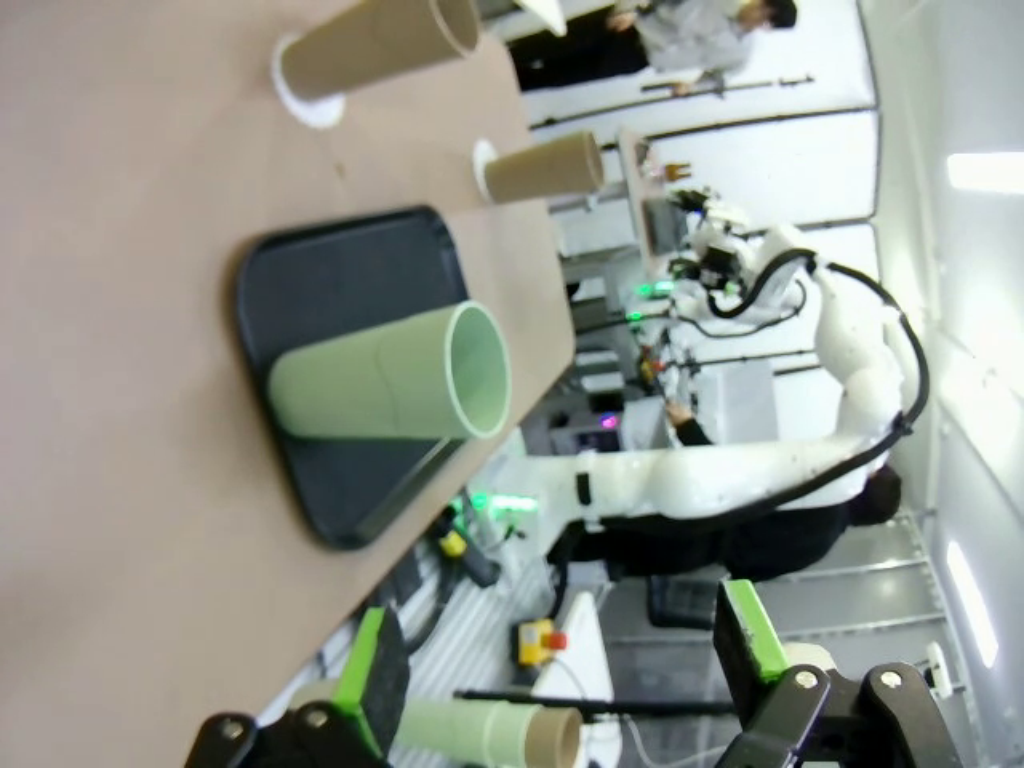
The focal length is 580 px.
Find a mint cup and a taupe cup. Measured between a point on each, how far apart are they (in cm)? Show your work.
Mint cup: at (421, 376), depth: about 33.2 cm
Taupe cup: at (564, 167), depth: about 71.1 cm
Offset across the image: about 30.5 cm
Depth offset = 71.1 - 33.2 = 37.9 cm
Total distance = sqrt(offset across the image^2 + depth offset^2) = sqrt(30.5^2 + 37.9^2) = 48.6 cm
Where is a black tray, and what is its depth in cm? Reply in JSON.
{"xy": [314, 284], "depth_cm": 45.3}
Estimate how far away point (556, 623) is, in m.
1.18
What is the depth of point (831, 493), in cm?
84.6
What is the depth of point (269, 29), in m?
0.40
